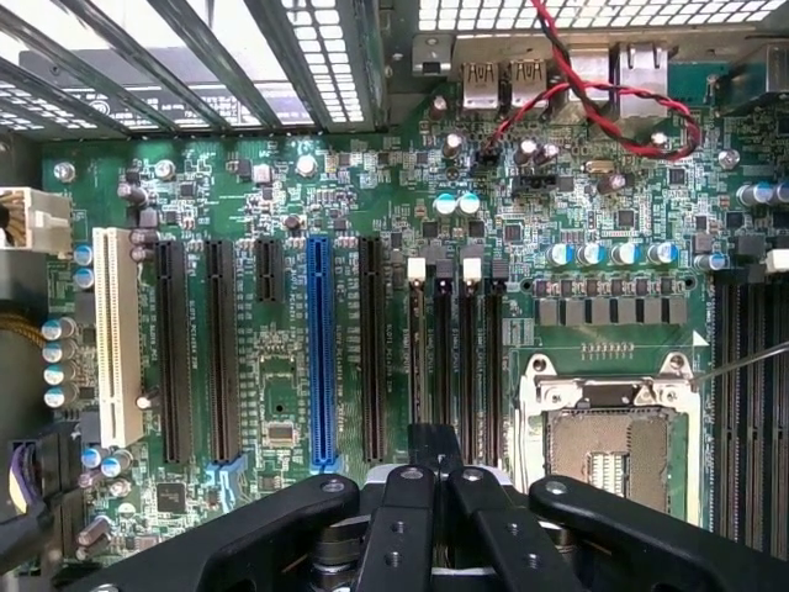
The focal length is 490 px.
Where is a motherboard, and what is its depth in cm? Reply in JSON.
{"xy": [273, 302], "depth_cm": 19.2}
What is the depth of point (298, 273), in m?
0.20
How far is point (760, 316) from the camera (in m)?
0.19
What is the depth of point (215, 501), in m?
0.20
